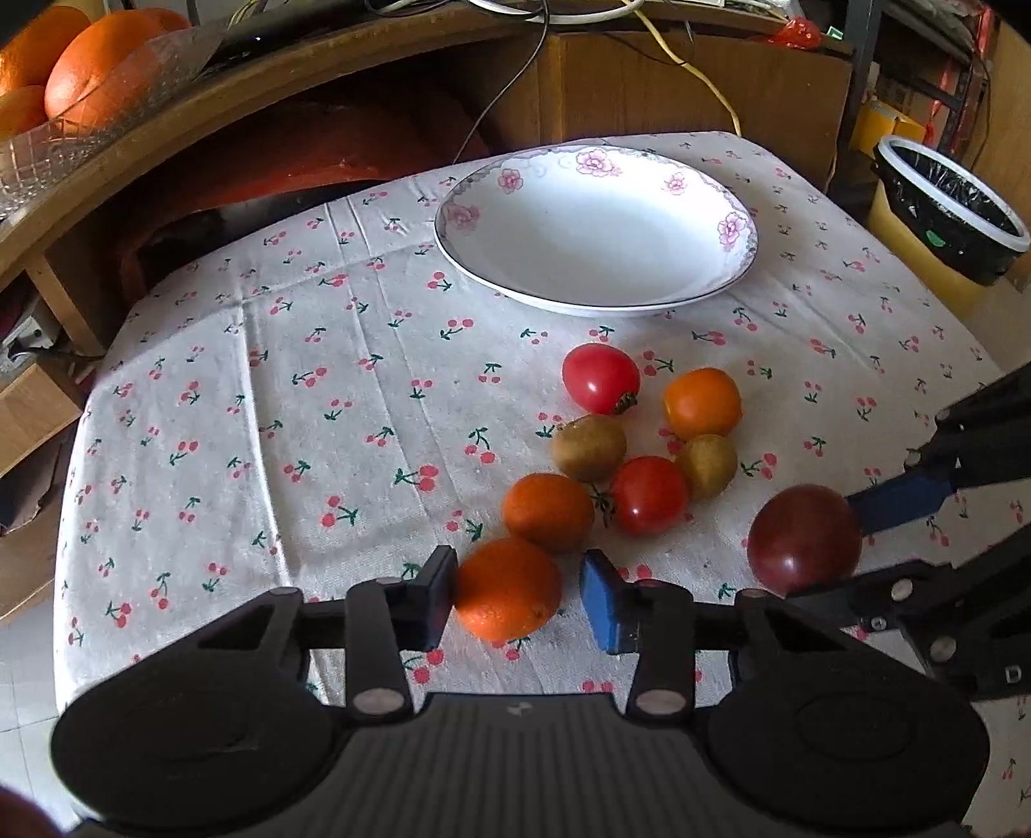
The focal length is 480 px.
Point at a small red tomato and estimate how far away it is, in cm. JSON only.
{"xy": [599, 376], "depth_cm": 19.1}
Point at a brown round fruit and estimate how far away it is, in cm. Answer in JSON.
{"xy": [588, 449], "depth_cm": 17.5}
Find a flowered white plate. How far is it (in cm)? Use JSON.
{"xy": [588, 231], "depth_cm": 27.4}
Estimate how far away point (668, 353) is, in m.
0.22
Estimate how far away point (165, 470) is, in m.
0.19
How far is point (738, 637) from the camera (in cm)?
8.7
